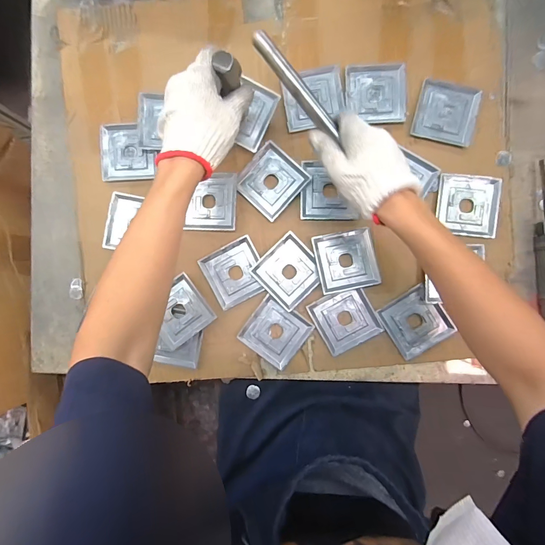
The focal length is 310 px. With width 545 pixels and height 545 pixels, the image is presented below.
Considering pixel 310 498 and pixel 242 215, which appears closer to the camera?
pixel 310 498

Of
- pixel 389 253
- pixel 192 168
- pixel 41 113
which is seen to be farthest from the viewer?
pixel 41 113

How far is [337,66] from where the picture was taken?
0.495 m

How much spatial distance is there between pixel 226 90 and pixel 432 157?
0.320m

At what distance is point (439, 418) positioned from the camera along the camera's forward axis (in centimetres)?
115.2

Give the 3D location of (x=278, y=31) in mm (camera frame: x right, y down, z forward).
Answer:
(10, -375, 510)

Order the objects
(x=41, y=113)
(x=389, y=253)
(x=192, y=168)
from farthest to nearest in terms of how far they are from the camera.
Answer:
(x=41, y=113)
(x=389, y=253)
(x=192, y=168)

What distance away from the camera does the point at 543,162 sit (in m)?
0.473

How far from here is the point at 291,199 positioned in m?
0.490

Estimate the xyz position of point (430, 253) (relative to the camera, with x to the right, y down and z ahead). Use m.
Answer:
(0.173, -0.019, 0.343)

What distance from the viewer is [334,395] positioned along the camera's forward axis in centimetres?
49.8

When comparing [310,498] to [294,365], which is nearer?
[310,498]

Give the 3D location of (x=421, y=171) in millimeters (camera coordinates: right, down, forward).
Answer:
(229, -153, 488)

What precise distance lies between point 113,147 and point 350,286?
0.437m

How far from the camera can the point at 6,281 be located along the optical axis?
23.71 inches

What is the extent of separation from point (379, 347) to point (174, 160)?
1.261 ft

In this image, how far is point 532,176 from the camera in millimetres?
475

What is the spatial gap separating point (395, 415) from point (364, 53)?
22.64 inches

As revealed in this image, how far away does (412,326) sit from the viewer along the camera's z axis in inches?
18.65

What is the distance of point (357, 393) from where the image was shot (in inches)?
19.86

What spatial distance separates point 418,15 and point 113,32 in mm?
480

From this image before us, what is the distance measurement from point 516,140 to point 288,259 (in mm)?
392
